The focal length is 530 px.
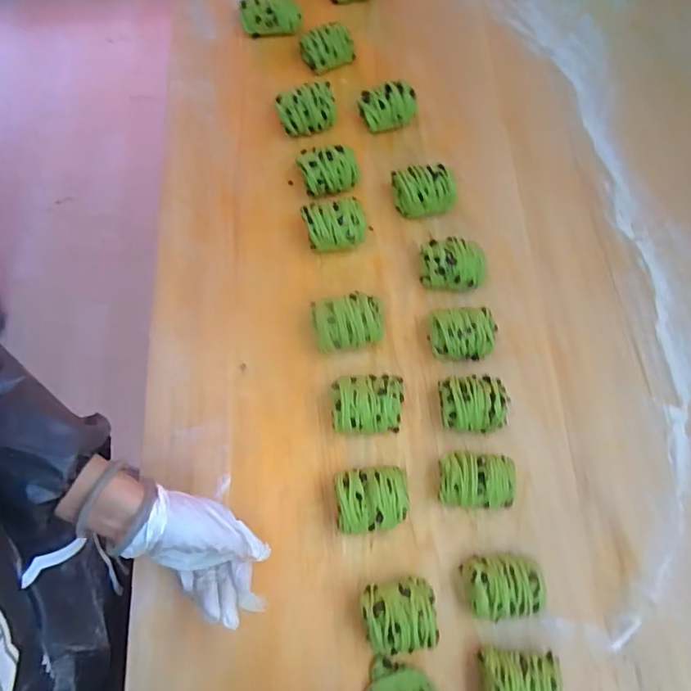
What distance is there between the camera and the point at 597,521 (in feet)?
1.77

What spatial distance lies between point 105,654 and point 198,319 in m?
0.34

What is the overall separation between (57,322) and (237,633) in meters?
1.37

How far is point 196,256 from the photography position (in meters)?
0.65

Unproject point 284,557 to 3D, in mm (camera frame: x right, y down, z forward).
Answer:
(-59, 207, 514)

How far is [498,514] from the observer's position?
53.2cm

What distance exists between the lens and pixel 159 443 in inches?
21.96

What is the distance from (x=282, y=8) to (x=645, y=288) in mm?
592

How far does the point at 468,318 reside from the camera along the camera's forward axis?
1.818ft

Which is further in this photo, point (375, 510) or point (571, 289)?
point (571, 289)

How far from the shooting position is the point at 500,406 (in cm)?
52.6

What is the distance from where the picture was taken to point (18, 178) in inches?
68.38

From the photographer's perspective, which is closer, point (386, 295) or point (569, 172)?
point (386, 295)

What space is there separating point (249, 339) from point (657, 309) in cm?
47.5

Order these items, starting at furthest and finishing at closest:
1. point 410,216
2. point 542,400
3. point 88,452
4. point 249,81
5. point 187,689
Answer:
point 249,81, point 410,216, point 542,400, point 187,689, point 88,452

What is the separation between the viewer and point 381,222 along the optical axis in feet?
2.12

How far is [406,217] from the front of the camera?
640 mm

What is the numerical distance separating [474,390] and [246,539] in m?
0.26

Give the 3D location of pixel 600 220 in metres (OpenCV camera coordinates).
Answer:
(0.318, -0.156, 0.658)

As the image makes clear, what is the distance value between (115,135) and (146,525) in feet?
5.35

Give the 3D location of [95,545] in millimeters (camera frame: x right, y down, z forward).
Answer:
(-232, 185, 489)

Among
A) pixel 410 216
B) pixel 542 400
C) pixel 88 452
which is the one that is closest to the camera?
pixel 88 452
